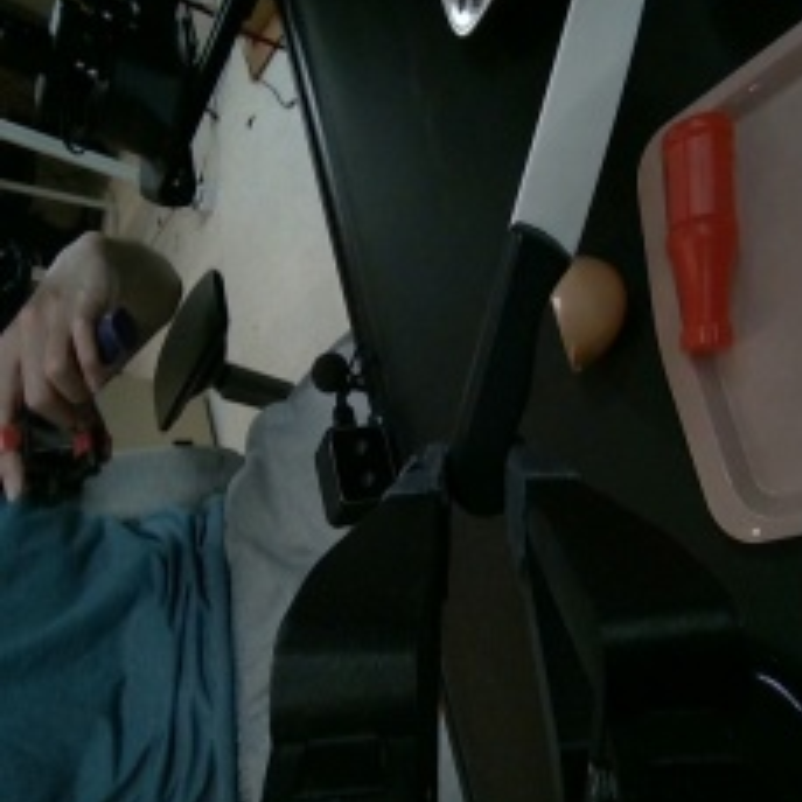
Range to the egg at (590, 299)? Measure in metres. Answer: 0.247 m
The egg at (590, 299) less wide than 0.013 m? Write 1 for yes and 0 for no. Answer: 0
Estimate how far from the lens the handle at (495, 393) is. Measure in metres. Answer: 0.124 m
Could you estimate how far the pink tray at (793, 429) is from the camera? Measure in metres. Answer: 0.207 m
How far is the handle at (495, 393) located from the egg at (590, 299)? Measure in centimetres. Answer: 13.8 cm
